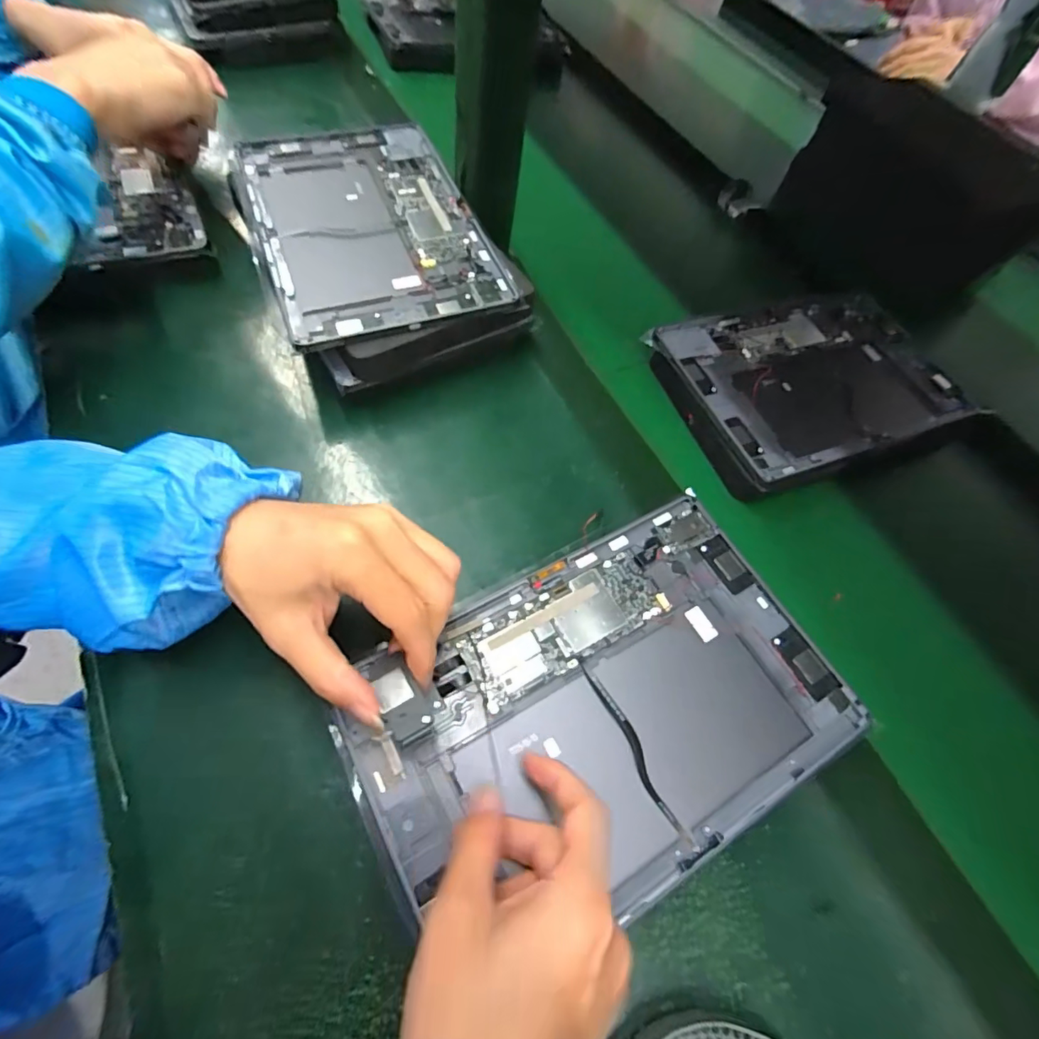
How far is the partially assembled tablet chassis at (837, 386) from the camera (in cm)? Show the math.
Edge pixels: (645, 336), (989, 412)
True size ≈ 30.5 cm
Size in pixels = √((989 − 645)² + (412 − 336)²) = 352 px
Focal length ≈ 500 px
Distance from the camera = focal length × true size / size in pixels = 500 × 30.5 / 352 = 43.3 cm
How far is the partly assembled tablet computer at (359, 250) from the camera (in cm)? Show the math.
Edge pixels: (254, 254), (466, 203)
True size ≈ 17.6 cm
Size in pixels = √((466 − 254)² + (254 − 203)²) = 218 px
Distance from the camera = focal length × true size / size in pixels = 500 × 17.6 / 218 = 40.4 cm
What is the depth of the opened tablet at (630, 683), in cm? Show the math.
Edge pixels: (383, 855), (803, 631)
True size ≈ 26.0 cm
Size in pixels = √((803 − 383)² + (855 − 631)²) = 476 px
Distance from the camera = focal length × true size / size in pixels = 500 × 26.0 / 476 = 27.3 cm
